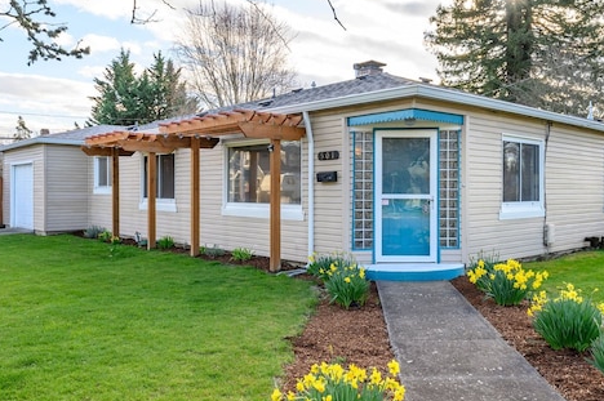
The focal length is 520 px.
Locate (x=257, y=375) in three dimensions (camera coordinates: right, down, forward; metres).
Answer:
(-0.32, 1.29, 3.92)

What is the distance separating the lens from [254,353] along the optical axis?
4.43 meters

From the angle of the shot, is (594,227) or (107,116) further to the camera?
(107,116)

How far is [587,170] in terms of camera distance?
11.0 m

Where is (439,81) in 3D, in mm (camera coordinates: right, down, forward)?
(6159, -5318, 22901)

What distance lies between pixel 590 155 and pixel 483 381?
9.22m

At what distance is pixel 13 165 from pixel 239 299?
1362cm

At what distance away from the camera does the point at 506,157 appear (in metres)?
8.94

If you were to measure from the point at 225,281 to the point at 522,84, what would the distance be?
17.2 meters

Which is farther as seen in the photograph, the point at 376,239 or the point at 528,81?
the point at 528,81

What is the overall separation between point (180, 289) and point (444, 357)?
410cm

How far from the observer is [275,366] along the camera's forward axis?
412 centimetres

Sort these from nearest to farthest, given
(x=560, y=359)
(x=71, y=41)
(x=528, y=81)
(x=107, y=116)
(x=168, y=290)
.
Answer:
(x=71, y=41) < (x=560, y=359) < (x=168, y=290) < (x=528, y=81) < (x=107, y=116)

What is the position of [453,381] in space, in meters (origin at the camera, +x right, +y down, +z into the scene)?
(1.11, 1.32, 3.78)

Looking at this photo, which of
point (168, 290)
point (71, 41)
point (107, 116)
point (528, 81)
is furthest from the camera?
point (107, 116)

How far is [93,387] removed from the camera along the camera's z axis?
148 inches

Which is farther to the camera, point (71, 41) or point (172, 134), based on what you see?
point (172, 134)

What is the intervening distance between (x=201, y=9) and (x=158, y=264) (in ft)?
22.0

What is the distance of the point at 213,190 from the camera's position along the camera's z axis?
1090cm

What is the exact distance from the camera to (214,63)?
24.5 meters

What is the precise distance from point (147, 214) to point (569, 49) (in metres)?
17.7

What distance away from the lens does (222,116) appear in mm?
8499

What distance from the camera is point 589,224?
11.2 metres
